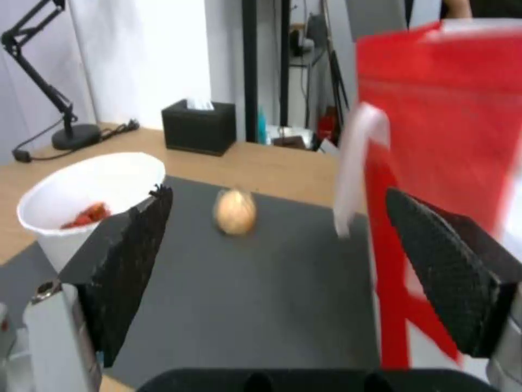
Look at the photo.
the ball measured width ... 84 millimetres.
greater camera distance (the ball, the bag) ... The ball.
